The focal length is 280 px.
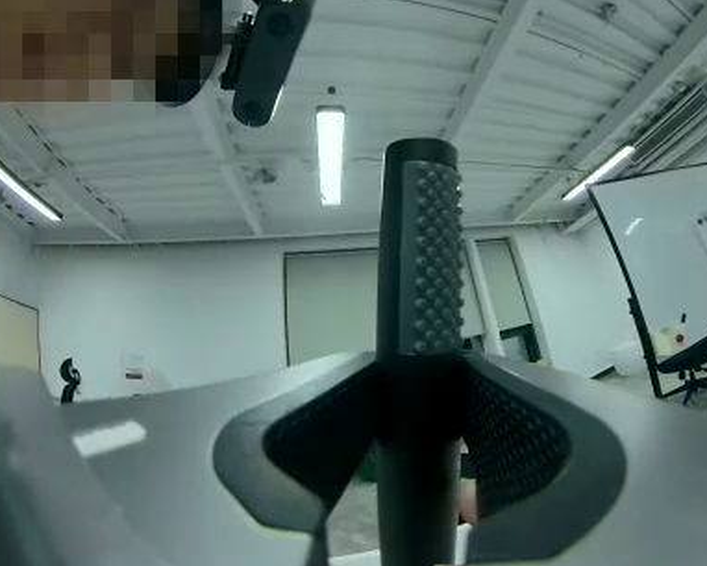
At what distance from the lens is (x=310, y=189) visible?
2.902 metres

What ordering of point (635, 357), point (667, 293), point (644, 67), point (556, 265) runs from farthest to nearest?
point (556, 265)
point (635, 357)
point (644, 67)
point (667, 293)

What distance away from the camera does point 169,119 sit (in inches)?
72.52

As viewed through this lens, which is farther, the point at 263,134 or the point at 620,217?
the point at 263,134

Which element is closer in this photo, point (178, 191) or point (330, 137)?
point (330, 137)

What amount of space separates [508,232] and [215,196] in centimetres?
402.5

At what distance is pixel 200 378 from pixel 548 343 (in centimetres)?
453.1

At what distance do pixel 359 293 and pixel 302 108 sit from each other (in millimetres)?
2380

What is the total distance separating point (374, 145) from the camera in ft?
7.430

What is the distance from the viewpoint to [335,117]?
156.1 centimetres

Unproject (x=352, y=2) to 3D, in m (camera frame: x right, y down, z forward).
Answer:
(-0.099, -1.489, 1.085)

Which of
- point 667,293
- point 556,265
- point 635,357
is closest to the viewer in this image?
point 667,293

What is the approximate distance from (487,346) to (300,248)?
2837 millimetres

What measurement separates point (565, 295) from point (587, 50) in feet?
11.531

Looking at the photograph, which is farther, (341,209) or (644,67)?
(341,209)

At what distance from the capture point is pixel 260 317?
11.722 ft

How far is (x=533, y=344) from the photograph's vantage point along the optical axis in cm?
367.9

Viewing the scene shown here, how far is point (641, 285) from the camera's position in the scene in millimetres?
801

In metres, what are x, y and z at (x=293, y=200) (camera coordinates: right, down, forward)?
(-0.688, -0.887, 3.082)

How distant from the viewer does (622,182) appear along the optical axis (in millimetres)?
905

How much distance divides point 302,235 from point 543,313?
138.96 inches

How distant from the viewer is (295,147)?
2.250 meters

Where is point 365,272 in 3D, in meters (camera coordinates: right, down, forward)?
(0.155, -0.132, 3.781)
